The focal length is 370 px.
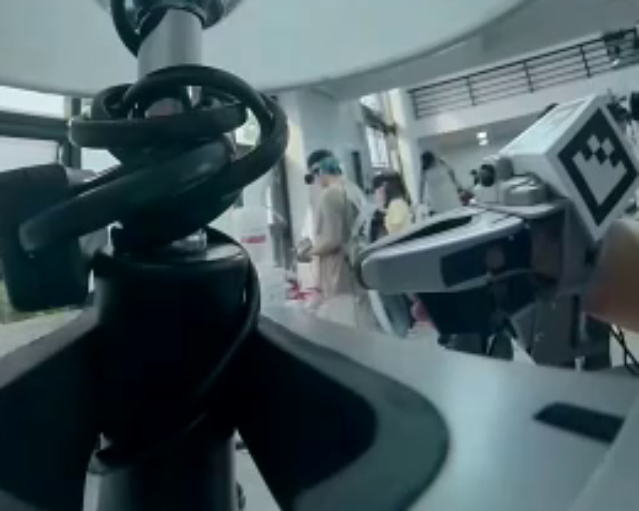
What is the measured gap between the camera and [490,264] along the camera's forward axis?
255mm

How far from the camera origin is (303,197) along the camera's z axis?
4.30 m

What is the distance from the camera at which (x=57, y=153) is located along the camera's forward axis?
186.1cm

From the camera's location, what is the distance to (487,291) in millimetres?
276

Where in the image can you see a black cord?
(168, 143)

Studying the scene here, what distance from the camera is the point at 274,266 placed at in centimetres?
317.4
